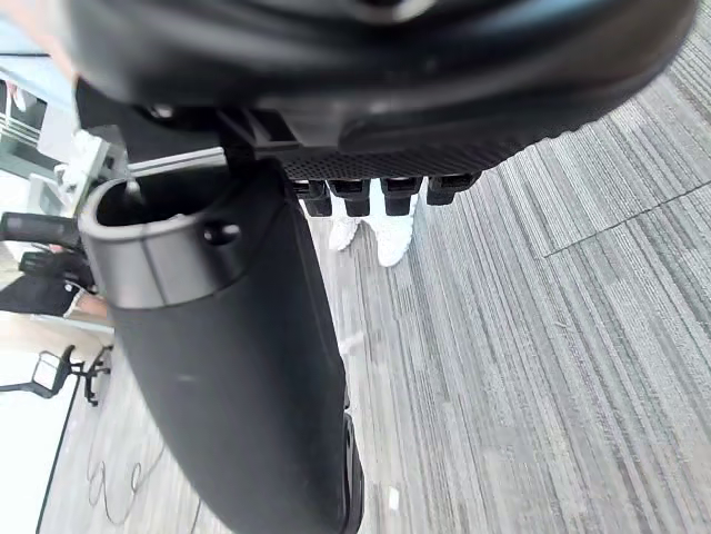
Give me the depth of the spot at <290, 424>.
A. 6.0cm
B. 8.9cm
A. 6.0cm
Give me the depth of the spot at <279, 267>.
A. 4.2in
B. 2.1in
B. 2.1in
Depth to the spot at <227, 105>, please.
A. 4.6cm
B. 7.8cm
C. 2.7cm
A. 4.6cm
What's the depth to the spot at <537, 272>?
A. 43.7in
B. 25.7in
B. 25.7in
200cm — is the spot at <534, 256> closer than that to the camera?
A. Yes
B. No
A. Yes
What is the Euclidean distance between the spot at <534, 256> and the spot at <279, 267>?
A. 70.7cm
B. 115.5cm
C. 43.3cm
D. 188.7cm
A. 70.7cm
